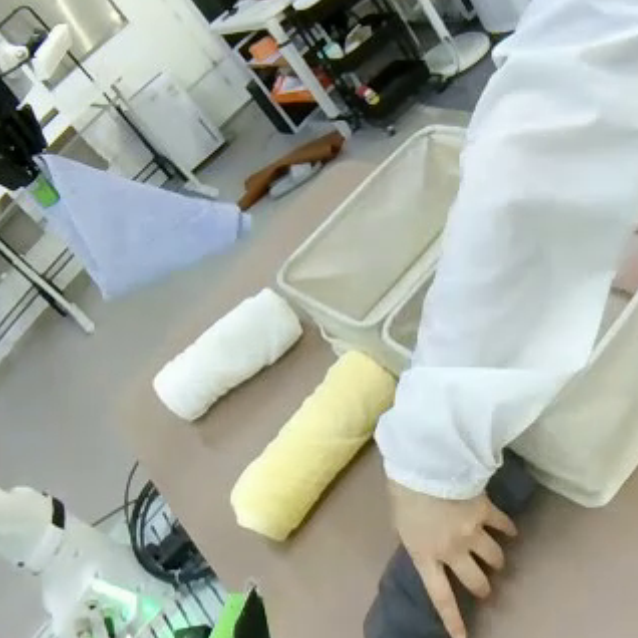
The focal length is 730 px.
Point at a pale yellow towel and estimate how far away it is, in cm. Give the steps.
Pixel: (317, 442)
Opposite edges: (285, 426), (340, 470)
Span in pixels = sqrt((340 - 285)^2 + (470 - 426)^2) = 70 px
Actual span: about 7.3 cm
Distance from the camera = focal length * actual span / span in pixels = 730 * 7.3 / 70 = 76.1 cm
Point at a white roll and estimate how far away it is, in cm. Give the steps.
Pixel: (255, 334)
Opposite edges: (207, 331), (246, 380)
Span in pixels = sqrt((246 - 207)^2 + (380 - 331)^2) = 63 px
Actual span: about 8.3 cm
Distance from the camera = focal length * actual span / span in pixels = 730 * 8.3 / 63 = 96.2 cm
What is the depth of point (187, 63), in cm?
393.3
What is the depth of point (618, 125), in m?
0.441
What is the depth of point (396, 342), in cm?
64.9
